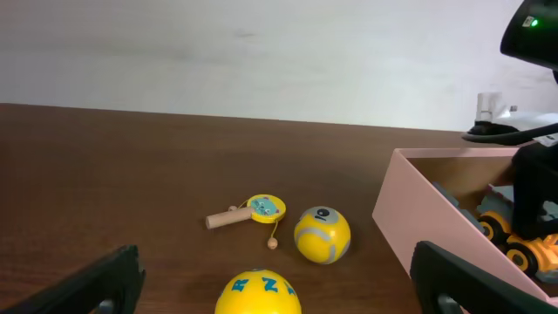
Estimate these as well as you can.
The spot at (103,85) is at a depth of 56.2 centimeters.
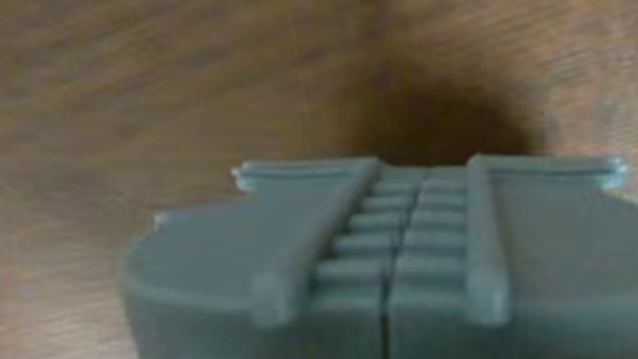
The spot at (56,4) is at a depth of 12.6 centimeters.
